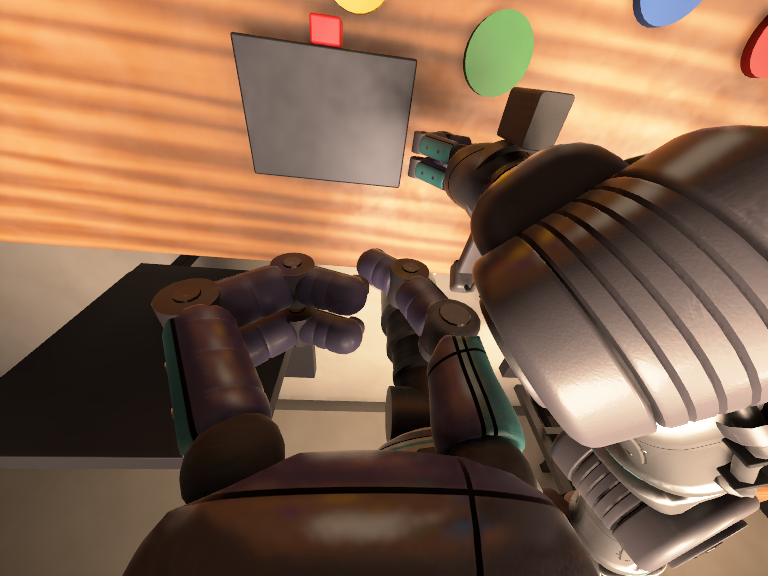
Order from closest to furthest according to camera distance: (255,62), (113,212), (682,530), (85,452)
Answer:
1. (682,530)
2. (255,62)
3. (113,212)
4. (85,452)

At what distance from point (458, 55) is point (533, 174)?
209mm

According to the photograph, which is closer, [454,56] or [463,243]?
[454,56]

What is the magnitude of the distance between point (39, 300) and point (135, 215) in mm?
1720

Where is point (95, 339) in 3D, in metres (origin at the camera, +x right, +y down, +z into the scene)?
(-0.568, 0.101, 0.534)

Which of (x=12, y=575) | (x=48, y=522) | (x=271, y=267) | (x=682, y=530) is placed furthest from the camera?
(x=48, y=522)

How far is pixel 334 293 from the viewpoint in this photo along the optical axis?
0.208 ft

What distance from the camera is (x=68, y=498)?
140.8 cm

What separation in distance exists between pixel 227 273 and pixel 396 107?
26.88 inches

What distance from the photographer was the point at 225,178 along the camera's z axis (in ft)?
0.948

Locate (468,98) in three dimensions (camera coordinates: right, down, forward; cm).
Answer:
(7.8, -17.6, 25.2)

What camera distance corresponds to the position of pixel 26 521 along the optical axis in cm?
132.6

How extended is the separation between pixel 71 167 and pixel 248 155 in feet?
0.598

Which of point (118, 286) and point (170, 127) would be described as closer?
point (170, 127)

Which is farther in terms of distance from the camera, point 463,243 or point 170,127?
point 463,243

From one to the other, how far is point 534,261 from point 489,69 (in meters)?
0.253

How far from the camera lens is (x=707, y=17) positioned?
222mm

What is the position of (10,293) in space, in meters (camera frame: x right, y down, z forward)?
(-1.769, 0.026, 1.286)

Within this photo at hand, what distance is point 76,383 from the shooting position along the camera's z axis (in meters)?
0.464

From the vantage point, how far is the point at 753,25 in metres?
0.226

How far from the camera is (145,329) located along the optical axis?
0.566 metres

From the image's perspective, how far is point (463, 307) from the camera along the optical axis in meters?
0.071

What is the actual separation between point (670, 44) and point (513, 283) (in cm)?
34.2
